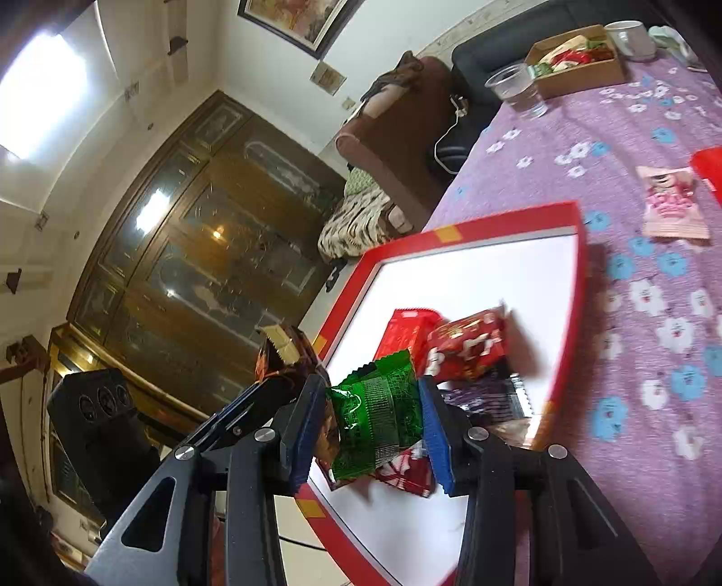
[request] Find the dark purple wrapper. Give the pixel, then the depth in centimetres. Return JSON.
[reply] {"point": [488, 401], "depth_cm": 12.8}
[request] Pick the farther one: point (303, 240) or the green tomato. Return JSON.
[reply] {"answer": null}
